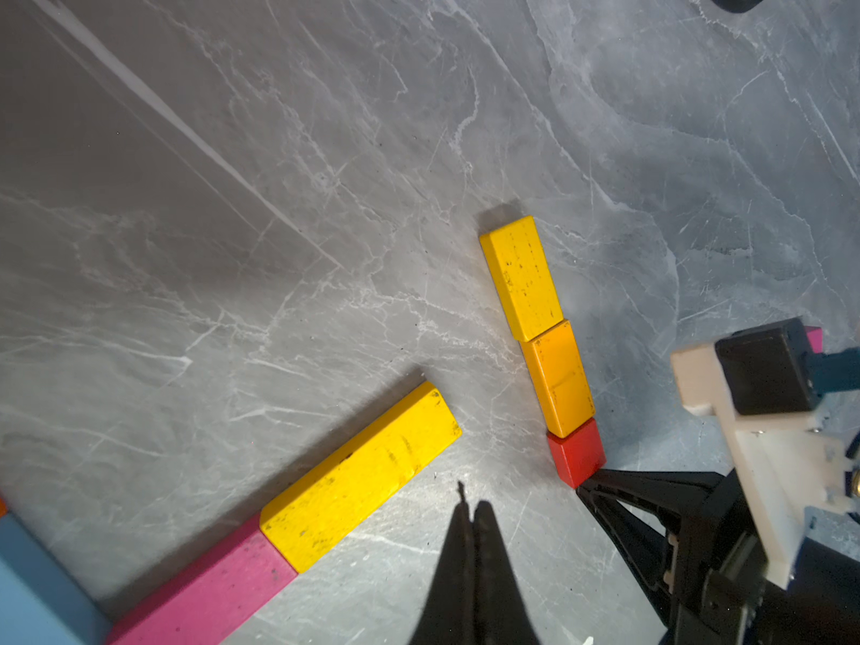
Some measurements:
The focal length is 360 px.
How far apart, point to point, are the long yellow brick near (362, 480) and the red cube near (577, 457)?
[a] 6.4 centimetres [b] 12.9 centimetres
b
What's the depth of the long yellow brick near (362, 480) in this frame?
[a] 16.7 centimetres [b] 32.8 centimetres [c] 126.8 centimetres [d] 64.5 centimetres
a
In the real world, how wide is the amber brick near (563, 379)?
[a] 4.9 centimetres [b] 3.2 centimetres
b
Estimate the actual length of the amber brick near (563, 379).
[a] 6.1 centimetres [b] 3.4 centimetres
a
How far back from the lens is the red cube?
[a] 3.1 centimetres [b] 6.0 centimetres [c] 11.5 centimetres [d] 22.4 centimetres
d
